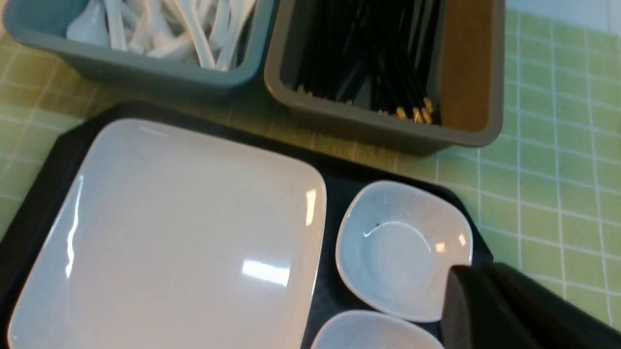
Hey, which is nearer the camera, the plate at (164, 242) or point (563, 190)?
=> The plate at (164, 242).
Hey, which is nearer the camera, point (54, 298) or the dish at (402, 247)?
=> Point (54, 298).
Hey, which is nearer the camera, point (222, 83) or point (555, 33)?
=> Point (222, 83).
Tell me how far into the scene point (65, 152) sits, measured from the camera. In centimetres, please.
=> 41.7 centimetres.
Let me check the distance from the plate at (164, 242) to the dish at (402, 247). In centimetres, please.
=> 23.4 centimetres.
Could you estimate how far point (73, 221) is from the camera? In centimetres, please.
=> 40.8 centimetres.
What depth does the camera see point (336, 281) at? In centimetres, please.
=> 42.7 centimetres.
